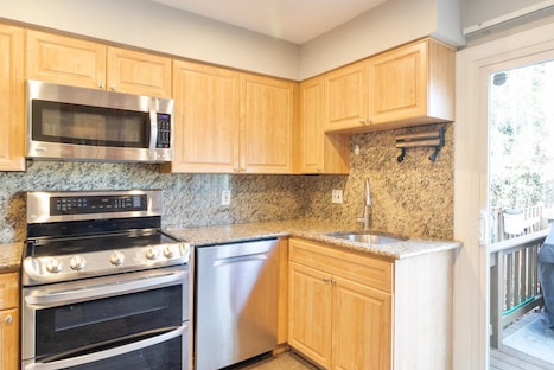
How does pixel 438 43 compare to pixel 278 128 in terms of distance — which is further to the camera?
pixel 278 128

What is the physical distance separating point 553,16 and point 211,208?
2575mm

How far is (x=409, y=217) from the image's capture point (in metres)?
2.44

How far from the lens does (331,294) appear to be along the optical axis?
2.25 m

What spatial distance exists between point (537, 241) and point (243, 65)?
7.69 feet

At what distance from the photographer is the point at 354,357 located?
6.83 ft

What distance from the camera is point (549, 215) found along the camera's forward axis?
6.15ft

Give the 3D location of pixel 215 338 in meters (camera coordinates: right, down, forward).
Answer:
(-0.39, 0.99, 2.33)

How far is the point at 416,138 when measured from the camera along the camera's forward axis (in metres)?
2.34

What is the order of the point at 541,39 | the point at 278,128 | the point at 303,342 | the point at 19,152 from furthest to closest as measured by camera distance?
the point at 278,128 → the point at 303,342 → the point at 19,152 → the point at 541,39

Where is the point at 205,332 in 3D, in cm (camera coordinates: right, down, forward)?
(-44, 94, 230)

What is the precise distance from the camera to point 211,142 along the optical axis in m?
2.64

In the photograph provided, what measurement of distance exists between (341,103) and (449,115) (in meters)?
0.80

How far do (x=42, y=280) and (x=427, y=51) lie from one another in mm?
2366

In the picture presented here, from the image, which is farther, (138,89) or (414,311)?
(138,89)

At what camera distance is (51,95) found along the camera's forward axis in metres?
2.06

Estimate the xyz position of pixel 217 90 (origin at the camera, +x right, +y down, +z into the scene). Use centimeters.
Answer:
(-43, -71, 266)

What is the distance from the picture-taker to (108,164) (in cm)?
255

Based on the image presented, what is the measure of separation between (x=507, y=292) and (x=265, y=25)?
253 centimetres

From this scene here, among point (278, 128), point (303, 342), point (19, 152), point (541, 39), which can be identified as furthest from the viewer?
point (278, 128)

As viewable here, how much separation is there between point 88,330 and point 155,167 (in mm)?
1178

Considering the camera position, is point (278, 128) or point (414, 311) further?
point (278, 128)

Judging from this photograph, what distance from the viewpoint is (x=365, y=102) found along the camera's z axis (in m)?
2.41
